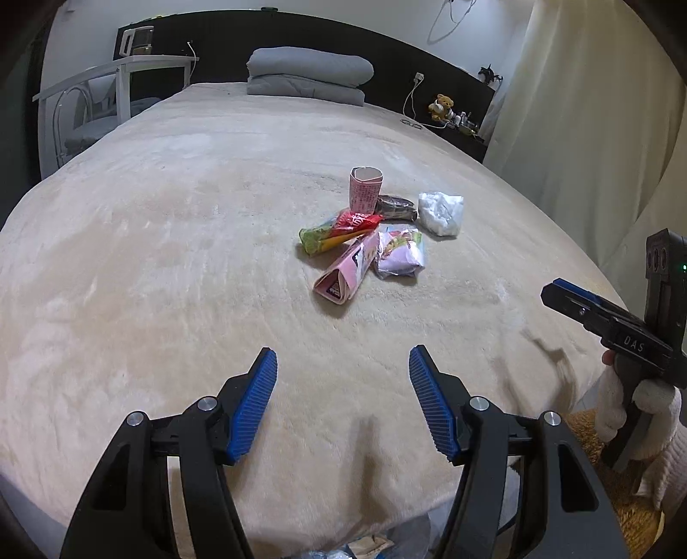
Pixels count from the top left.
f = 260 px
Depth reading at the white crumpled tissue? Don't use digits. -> two hundred seventy-nine millimetres
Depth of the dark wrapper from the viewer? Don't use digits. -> two hundred ninety-three millimetres
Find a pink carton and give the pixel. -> (344, 274)
